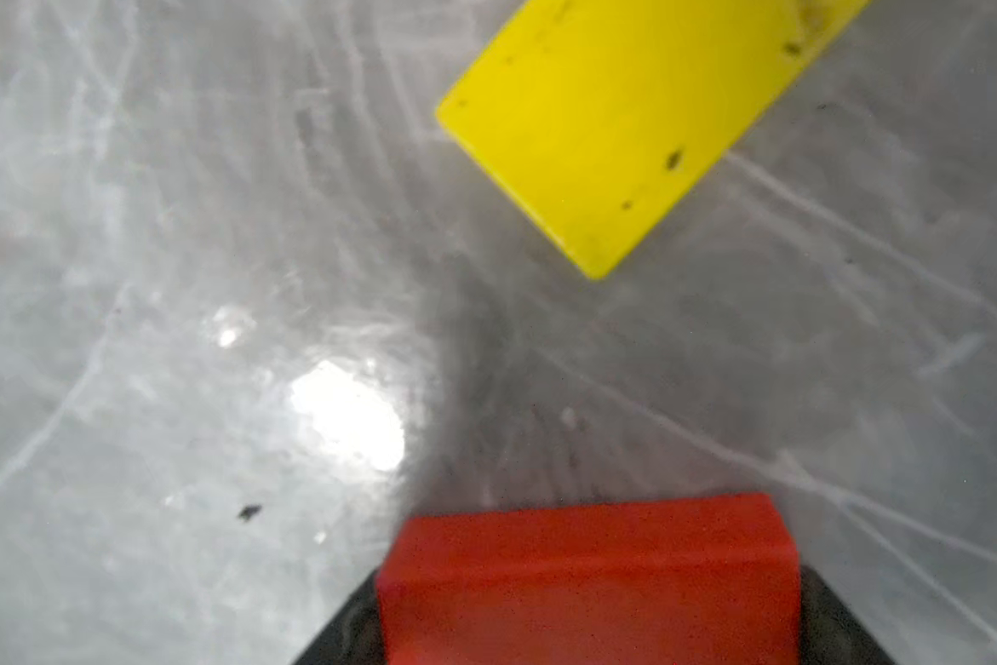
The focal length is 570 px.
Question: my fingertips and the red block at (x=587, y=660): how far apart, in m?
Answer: The fingertips are 0.015 m from the red block at (x=587, y=660).

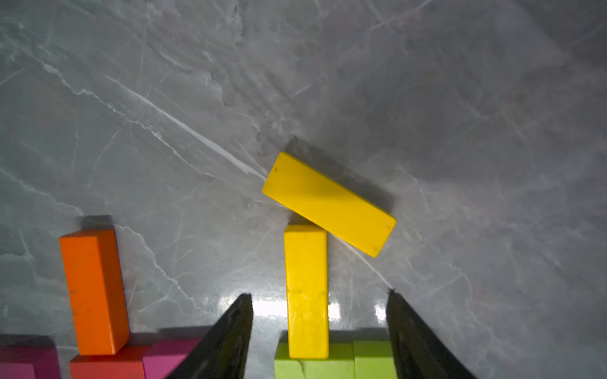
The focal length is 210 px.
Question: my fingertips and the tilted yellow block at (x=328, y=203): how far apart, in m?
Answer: The fingertips are 0.066 m from the tilted yellow block at (x=328, y=203).

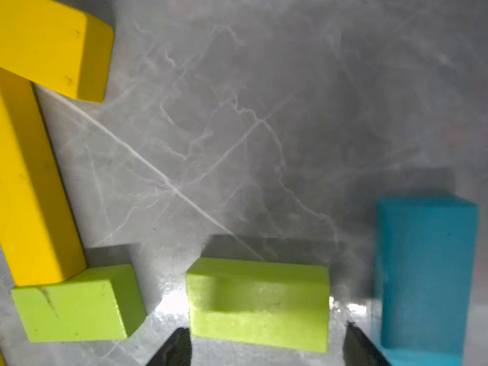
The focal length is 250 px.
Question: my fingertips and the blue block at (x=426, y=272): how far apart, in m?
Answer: The fingertips are 0.066 m from the blue block at (x=426, y=272).

